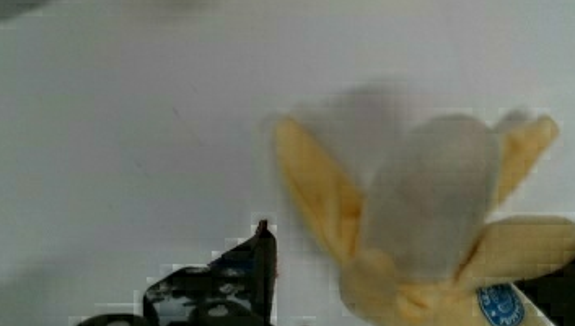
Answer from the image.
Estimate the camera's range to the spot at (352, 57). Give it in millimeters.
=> 188 mm
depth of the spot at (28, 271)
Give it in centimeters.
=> 18.7 cm
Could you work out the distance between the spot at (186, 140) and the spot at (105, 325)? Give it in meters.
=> 0.099 m
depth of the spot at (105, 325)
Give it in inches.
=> 3.8 in
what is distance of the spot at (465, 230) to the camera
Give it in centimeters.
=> 15.6 cm
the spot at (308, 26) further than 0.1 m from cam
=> yes
